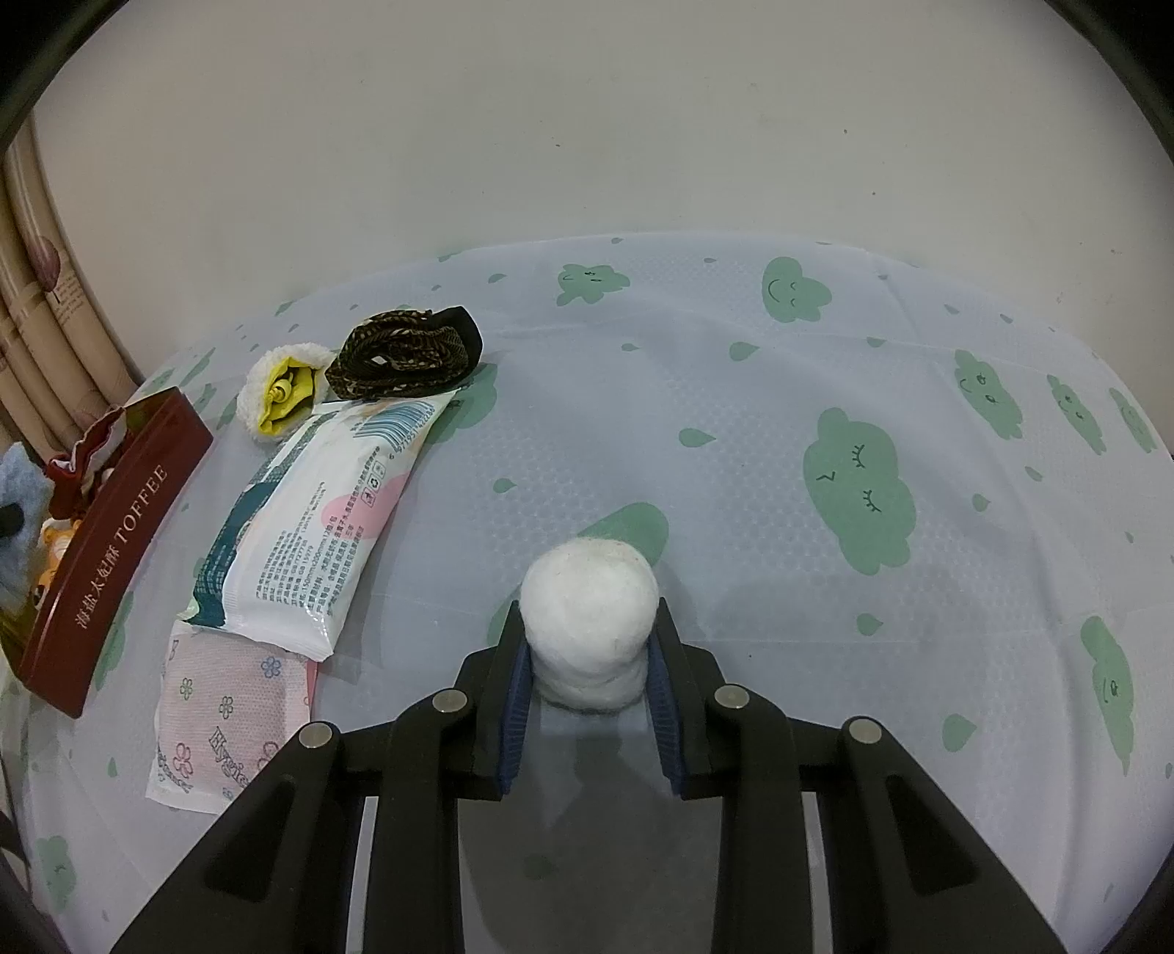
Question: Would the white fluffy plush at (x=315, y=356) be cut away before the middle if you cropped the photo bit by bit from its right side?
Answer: no

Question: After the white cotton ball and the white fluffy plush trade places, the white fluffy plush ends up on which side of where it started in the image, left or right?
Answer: right

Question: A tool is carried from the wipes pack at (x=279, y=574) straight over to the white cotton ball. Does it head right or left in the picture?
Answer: right

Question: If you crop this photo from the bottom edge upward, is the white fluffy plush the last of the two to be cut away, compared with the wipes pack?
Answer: yes

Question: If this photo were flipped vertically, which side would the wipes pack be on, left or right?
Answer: left

